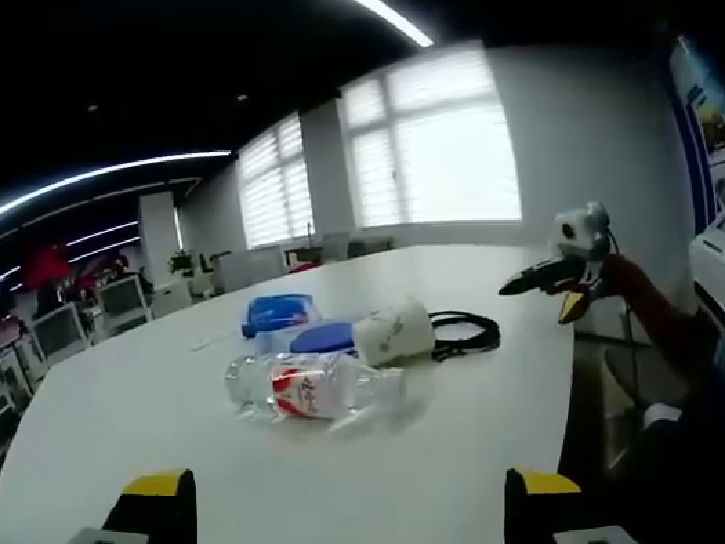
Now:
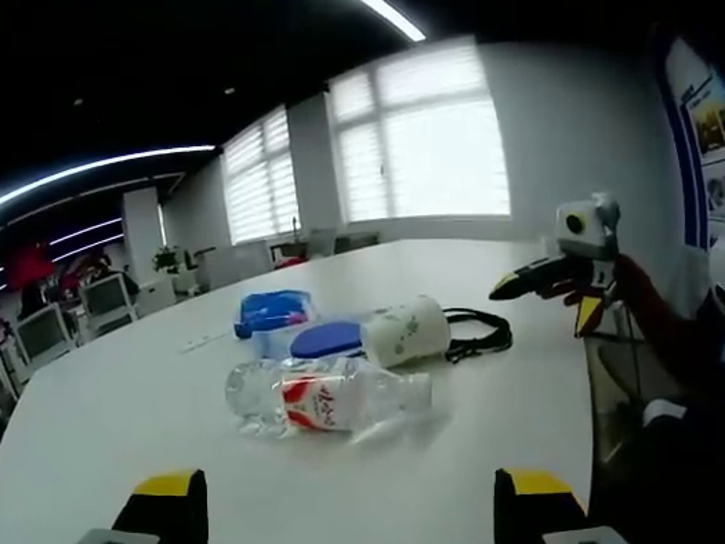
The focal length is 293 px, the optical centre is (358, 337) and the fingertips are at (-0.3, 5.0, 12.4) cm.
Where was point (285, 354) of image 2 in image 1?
[283, 351]
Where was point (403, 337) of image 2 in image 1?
[389, 337]
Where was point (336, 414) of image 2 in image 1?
[318, 402]
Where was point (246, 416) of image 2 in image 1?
[243, 404]
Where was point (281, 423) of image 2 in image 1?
[272, 410]
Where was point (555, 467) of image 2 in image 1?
[530, 459]
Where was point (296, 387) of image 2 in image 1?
[283, 377]
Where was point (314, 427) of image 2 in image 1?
[299, 414]
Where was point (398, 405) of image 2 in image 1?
[373, 396]
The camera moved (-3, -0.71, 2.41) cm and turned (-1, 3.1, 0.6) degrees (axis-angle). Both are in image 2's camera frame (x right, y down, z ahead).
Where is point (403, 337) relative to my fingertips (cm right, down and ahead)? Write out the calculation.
In image 1: (389, 337)
Lens distortion: small
Without the rotation = (389, 337) rotated by (1, -3.1, -0.6) degrees = (373, 332)
Shift in x = 373 - 403 = -30 px
Pixels from centre = 373 - 358 = 15 px
Depth = (focal length * move right - pixels from centre * move ahead) / shift = (293 * (-3) - 15 * 2.41) / (-30) = (-879 - 36.15) / (-30) = -915.15 / (-30) = 30.5 cm
Right of the camera = (x - centre x) * depth / focal length = (403 - 358) * 30.5 / 293 = 4.7 cm
Down from the camera = (y - centre y) * depth / focal length = (337 - 337) * 30.5 / 293 = 0.0 cm
Offset = (right, down, depth) - fingertips = (4.7, 0.0, 30.5) - (-0.3, 5.0, 12.4) = (5.0, -5.0, 18.1) cm
Between the fingers? no
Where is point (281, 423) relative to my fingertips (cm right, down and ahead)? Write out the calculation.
In image 1: (272, 410)
Lens distortion: small
Without the rotation = (272, 410) rotated by (1, -3.1, -0.6) degrees = (256, 407)
Shift in x = 256 - 281 = -25 px
Pixels from centre = 256 - 358 = -102 px
Depth = (focal length * move right - pixels from centre * move ahead) / shift = (293 * (-3) - (-102) * 2.41) / (-25) = (-879 - (-245.82)) / (-25) = -633.18 / (-25) = 25.3 cm
Right of the camera ≈ -7.1 cm
Down from the camera ≈ 7.8 cm
Offset = (right, down, depth) - fingertips = (-7.1, 7.8, 25.3) - (-0.3, 5.0, 12.4) = (-6.8, 2.8, 12.9) cm
Between the fingers? no
